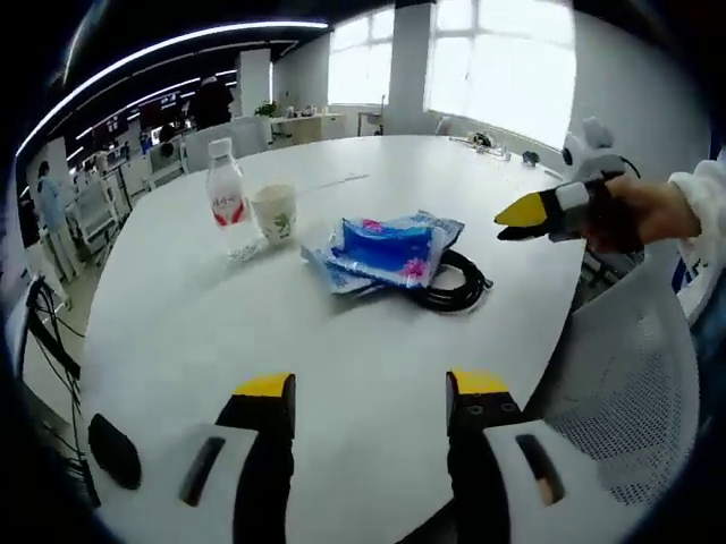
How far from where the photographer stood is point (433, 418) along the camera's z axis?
0.173 metres

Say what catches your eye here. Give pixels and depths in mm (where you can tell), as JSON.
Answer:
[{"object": "paper cup", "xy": [273, 212], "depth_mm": 308}, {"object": "clear water bottle", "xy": [227, 196]}, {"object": "black coiled cable", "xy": [456, 286]}]

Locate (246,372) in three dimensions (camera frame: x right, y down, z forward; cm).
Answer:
(-12.1, 10.0, 19.5)

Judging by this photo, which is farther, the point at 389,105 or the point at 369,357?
the point at 389,105

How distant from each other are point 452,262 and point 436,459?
0.249 m

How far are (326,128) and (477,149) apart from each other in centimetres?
255.4

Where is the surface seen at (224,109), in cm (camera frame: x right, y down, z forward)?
(-155.6, -169.7, 174.9)

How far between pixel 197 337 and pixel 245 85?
6255 mm

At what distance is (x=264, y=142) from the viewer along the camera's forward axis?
1.062m

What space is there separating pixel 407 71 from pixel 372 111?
37.06 inches

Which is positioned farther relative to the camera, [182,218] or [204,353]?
[182,218]

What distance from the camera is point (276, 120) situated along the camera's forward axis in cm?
275.9

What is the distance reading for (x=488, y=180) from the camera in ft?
2.304

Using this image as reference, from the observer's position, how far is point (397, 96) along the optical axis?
101.42 inches

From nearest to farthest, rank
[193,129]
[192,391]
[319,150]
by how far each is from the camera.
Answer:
[192,391] → [319,150] → [193,129]

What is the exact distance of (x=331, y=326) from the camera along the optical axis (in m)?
0.246

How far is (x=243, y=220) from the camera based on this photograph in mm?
286

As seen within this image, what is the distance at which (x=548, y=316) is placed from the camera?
0.260 m
